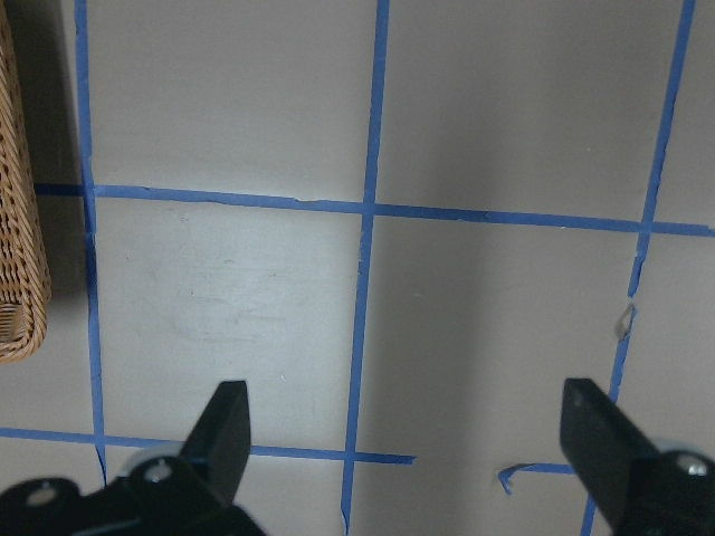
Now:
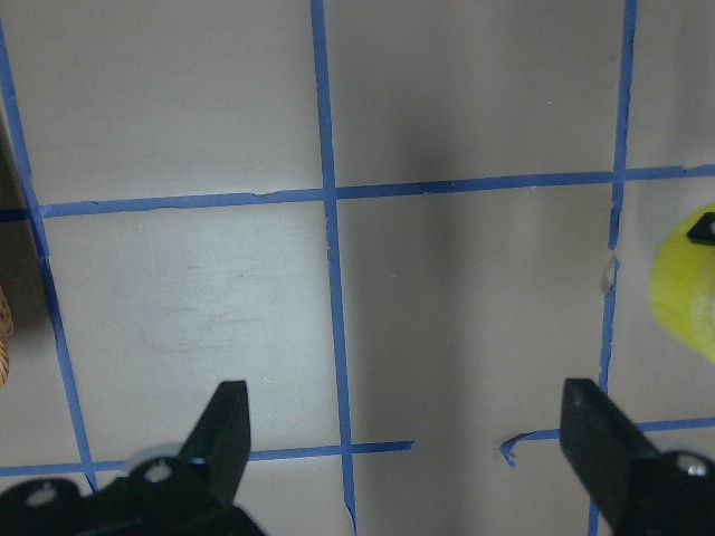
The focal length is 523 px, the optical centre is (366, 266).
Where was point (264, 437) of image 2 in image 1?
[272, 433]
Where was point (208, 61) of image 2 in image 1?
[272, 71]
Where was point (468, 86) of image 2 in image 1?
[513, 124]
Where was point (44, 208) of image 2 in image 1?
[98, 187]
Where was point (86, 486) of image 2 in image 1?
[95, 458]
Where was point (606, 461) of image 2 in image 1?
on the gripper
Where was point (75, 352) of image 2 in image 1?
[105, 327]
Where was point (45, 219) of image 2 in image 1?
[97, 198]
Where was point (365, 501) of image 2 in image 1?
[361, 510]
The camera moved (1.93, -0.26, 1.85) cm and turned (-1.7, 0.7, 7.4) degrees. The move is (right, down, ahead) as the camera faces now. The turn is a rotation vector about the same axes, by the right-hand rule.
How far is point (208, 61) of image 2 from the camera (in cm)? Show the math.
Same point in image 1: (272, 71)
Lens distortion: small
With the camera's turn undone = (272, 71) rotated by (1.7, -0.7, -7.4) degrees = (239, 67)
Disparity in x = 239 − 208 = 31 px
Pixels from centre = 239 − 366 = -127 px
Depth = (focal length × move right − pixels from centre × move ahead) / disparity = (523 × 1.93 − (-127) × 1.85) / 31 = (1009.39 − (-234.95)) / 31 = 1244.34 / 31 = 40.1 cm
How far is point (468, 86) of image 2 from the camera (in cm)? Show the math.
Same point in image 1: (513, 124)
Lens distortion: small
With the camera's turn undone = (513, 124) rotated by (1.7, -0.7, -7.4) degrees = (487, 90)
Disparity in x = 487 − 468 = 19 px
Pixels from centre = 487 − 366 = 121 px
Depth = (focal length × move right − pixels from centre × move ahead) / disparity = (523 × 1.93 − 121 × 1.85) / 19 = (1009.39 − 223.85) / 19 = 785.54 / 19 = 41.3 cm
